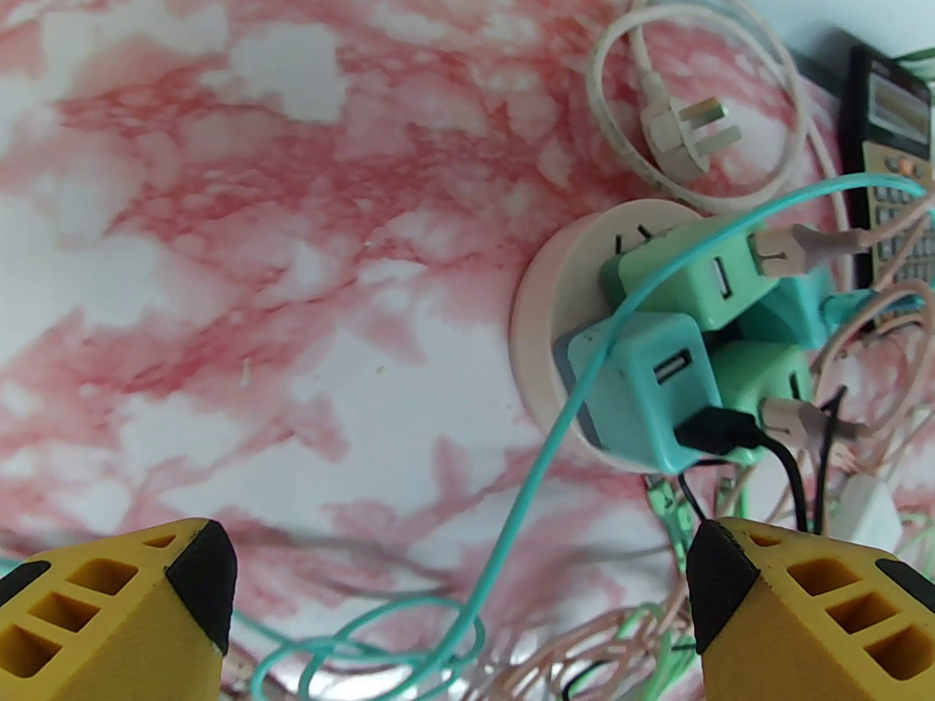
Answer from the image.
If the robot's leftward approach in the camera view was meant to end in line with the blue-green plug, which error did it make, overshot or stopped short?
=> overshot
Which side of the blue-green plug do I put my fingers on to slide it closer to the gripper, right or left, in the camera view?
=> right
